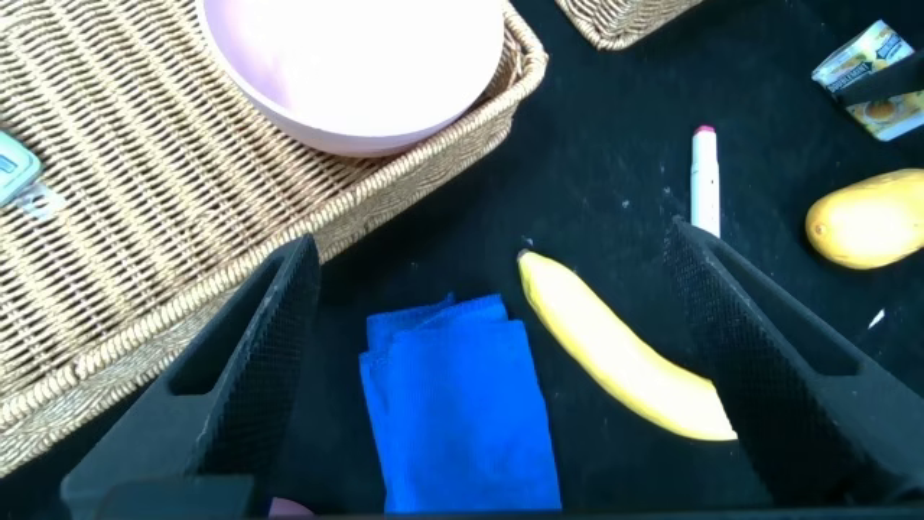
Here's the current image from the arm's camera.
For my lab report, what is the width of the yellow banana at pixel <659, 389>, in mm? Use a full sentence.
To grasp the yellow banana at pixel <659, 389>, the gripper must open about 35 millimeters.
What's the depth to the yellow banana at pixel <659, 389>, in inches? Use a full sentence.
The yellow banana at pixel <659, 389> sits 10.4 inches from the camera.
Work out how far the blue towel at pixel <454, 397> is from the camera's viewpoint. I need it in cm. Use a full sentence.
From where the picture was taken, the blue towel at pixel <454, 397> is about 23.2 centimeters away.
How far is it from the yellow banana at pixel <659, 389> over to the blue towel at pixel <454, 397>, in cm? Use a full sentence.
Measured in 3D, the distance from the yellow banana at pixel <659, 389> to the blue towel at pixel <454, 397> is 12.1 centimeters.
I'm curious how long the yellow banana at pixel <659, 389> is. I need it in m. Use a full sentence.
In real life, the yellow banana at pixel <659, 389> is about 0.151 meters long.
